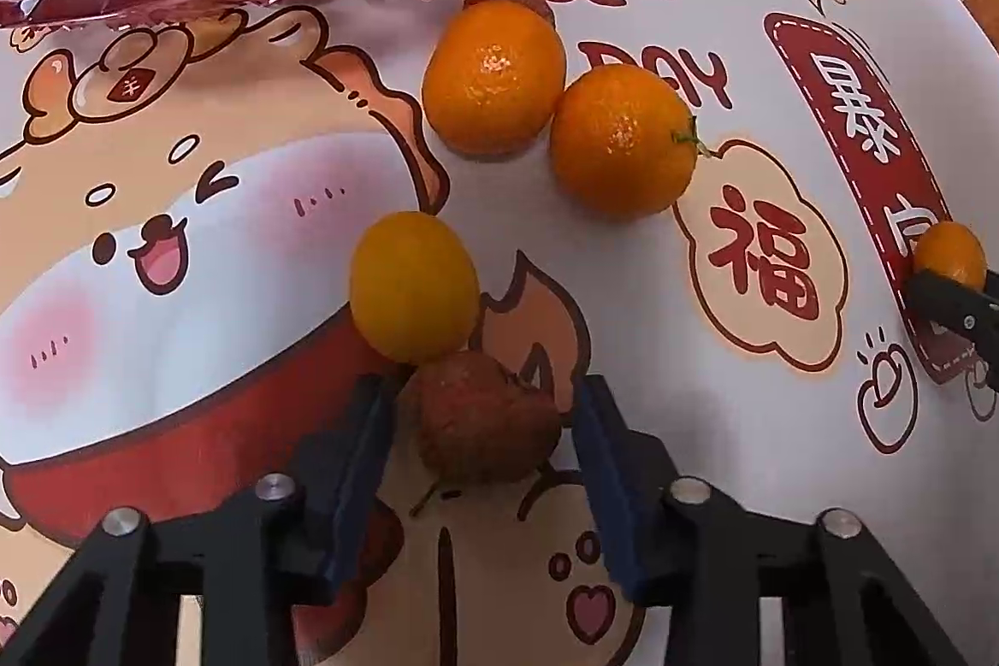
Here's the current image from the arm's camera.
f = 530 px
Does a 8.4 centimeters opening suffice to grasp the small orange at x=499, y=65 across its width? True or false? Answer: True
